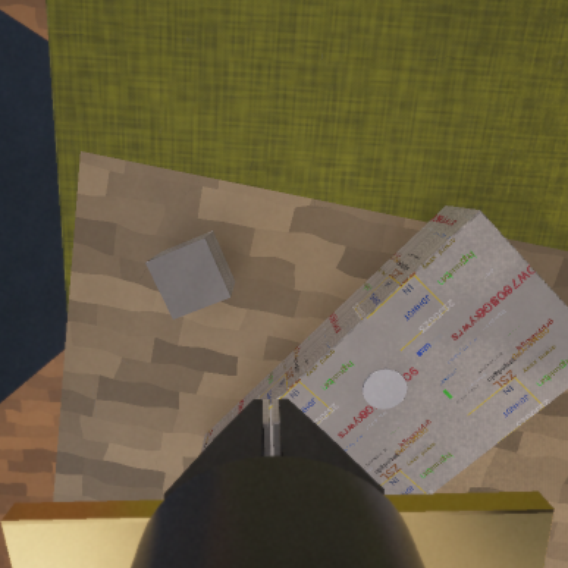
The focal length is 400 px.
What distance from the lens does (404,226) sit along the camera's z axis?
227mm

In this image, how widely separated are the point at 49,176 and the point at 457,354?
0.84 m

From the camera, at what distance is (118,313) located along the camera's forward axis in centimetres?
23.1

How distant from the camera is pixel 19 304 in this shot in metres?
0.70

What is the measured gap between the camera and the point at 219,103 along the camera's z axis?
0.21m

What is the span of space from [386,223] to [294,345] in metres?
0.09

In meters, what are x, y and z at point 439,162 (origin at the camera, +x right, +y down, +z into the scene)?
(0.083, -0.065, 0.219)

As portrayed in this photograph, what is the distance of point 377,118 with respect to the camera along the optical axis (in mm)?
212

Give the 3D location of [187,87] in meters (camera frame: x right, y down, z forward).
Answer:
(-0.050, -0.101, 0.204)

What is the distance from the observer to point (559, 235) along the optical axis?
0.23m

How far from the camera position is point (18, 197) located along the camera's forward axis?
0.68 metres

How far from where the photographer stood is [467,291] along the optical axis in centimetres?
19.8
